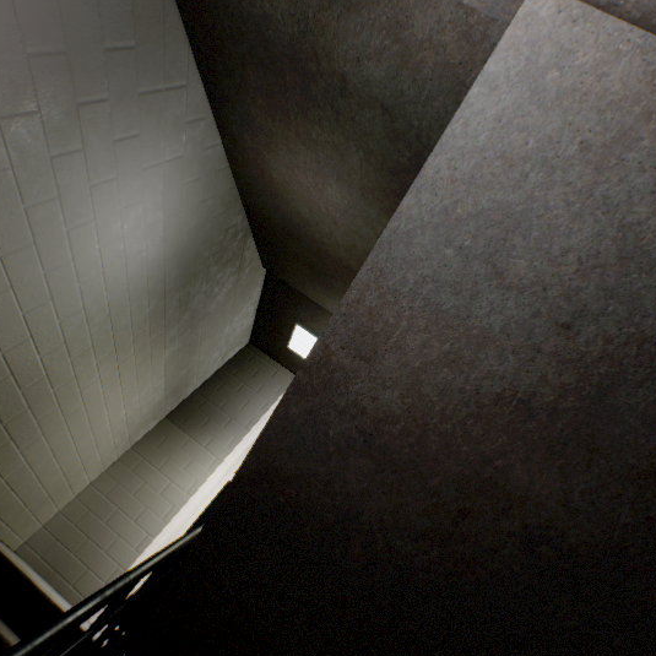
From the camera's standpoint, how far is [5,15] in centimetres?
134

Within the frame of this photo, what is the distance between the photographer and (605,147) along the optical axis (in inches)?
40.3

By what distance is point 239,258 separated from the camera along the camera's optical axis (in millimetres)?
3918

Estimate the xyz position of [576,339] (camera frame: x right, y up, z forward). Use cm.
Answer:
(68, -3, 110)

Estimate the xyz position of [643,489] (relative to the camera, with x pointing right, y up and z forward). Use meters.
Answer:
(0.87, -0.45, 1.11)

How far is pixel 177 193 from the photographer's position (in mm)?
2591

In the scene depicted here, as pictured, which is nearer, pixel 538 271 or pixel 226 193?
pixel 538 271

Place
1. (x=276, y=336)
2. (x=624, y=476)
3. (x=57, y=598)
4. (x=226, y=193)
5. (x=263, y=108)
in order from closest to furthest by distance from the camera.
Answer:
(x=624, y=476)
(x=263, y=108)
(x=57, y=598)
(x=226, y=193)
(x=276, y=336)

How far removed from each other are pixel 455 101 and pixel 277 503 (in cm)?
161

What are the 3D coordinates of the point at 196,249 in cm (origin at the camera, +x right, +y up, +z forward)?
(-107, 63, 317)

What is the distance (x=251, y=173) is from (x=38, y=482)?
2.99 metres

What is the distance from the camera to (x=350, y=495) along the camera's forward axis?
1355mm

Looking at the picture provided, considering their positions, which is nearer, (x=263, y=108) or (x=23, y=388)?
(x=263, y=108)

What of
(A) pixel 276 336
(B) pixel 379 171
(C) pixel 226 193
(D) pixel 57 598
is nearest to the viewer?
(B) pixel 379 171

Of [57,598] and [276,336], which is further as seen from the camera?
[276,336]

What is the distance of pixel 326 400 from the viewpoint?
52.3 inches

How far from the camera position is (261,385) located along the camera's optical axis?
17.3 feet

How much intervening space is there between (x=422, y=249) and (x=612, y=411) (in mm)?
687

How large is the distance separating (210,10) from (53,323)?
1856 mm

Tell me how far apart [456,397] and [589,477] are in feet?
1.38

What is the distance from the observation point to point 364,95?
1.64 m

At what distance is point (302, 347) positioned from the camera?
5.08m

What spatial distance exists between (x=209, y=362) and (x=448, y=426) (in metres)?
4.04
